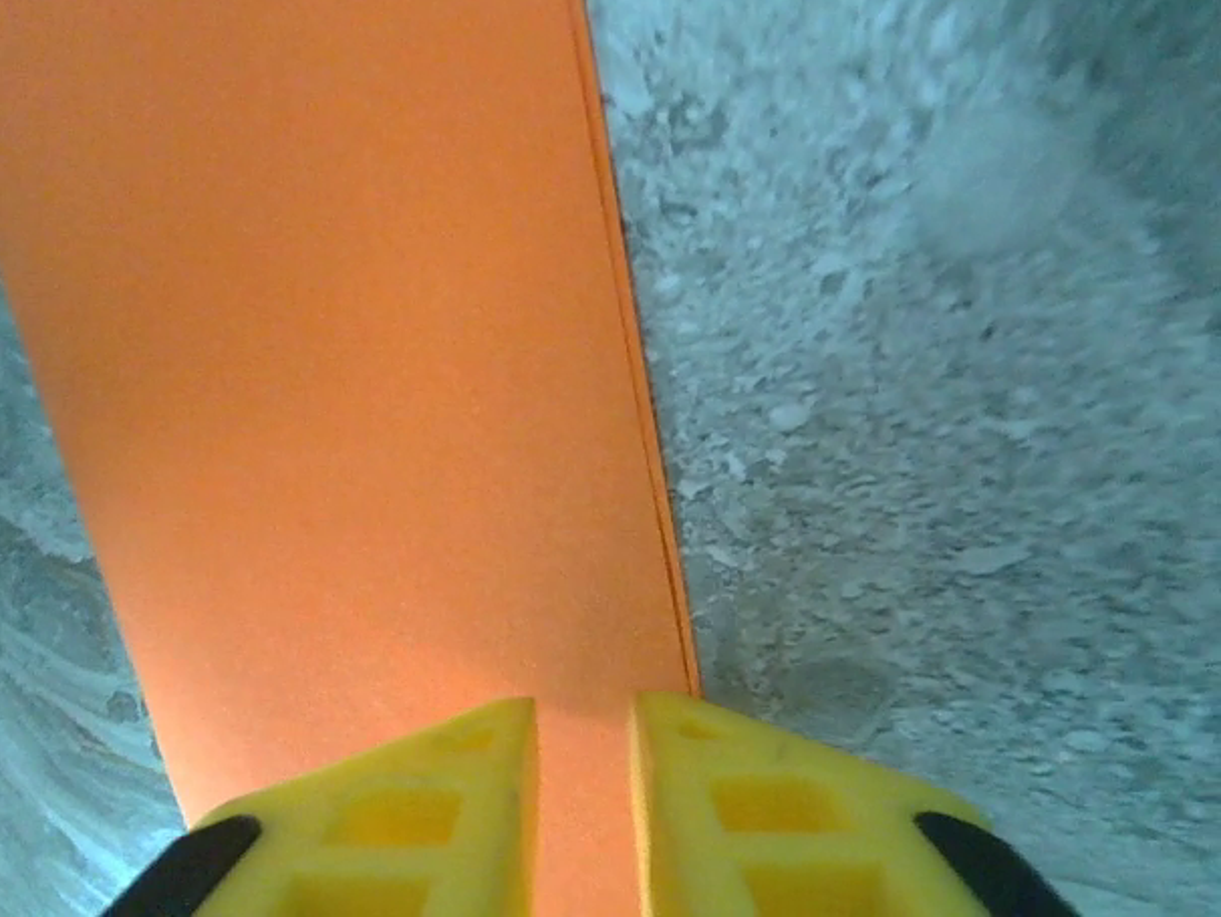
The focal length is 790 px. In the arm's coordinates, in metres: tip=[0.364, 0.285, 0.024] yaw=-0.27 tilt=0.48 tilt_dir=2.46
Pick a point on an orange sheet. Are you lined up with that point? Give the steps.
Orange sheet: at (297, 200)
Going straight down, the gripper lands at: (606, 707)
Error right in the image ≈ -0.039 m
Error up in the image ≈ 0.062 m
Image right, in the arm's axes = (cos(yaw), sin(yaw)) = (cos(-0.27), sin(-0.27)) = (0.964, -0.267)
Image up, in the arm's axes = (-sin(yaw), cos(yaw)) = (0.267, 0.964)
Move = error right * image right + error up * image up = -0.039 * (0.964, -0.267) + 0.062 * (0.267, 0.964) = (-0.021, 0.070) m
Target = tip + move = (0.364, 0.285) + (-0.021, 0.070) = (0.343, 0.355) m
Length of the move = sqrt((-0.021)^2 + 0.070^2) = 0.073 m
Lined up (within 0.02 m)? 0.073 >= 0.02, so no
